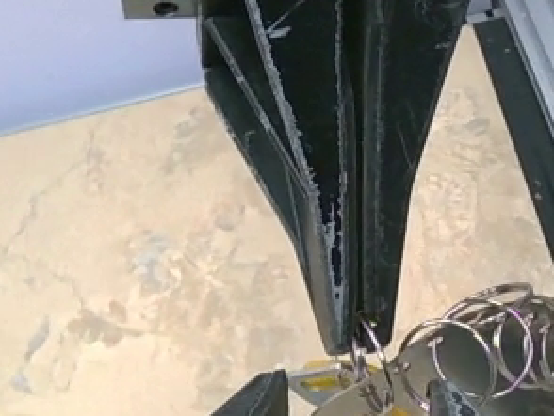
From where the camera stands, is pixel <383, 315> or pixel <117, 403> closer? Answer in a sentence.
Looking at pixel <383, 315> and pixel <117, 403>, the camera sits closer to pixel <383, 315>.
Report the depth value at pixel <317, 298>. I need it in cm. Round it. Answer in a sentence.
From the viewpoint of this photo, pixel <317, 298> is 16 cm away.
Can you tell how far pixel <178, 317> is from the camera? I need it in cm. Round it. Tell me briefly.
The scene depth at pixel <178, 317> is 64 cm.
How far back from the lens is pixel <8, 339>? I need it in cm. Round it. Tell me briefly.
The scene depth at pixel <8, 339> is 68 cm.
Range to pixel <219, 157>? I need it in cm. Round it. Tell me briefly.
Pixel <219, 157> lies at roughly 75 cm from the camera.
